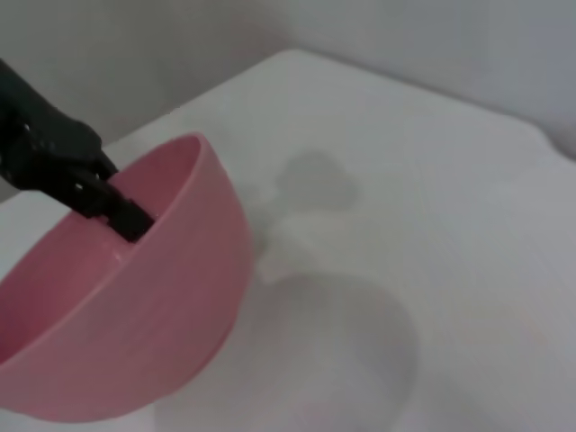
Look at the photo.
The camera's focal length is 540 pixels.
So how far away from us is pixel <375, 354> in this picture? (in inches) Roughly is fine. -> 12
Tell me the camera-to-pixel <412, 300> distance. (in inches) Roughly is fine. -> 13
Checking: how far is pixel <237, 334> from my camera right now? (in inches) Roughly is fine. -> 13
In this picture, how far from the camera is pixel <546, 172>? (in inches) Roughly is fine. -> 14
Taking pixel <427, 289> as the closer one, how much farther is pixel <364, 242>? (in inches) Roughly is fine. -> 2
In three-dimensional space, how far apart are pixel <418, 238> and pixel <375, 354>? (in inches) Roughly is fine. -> 4
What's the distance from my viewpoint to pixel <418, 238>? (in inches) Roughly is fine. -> 14
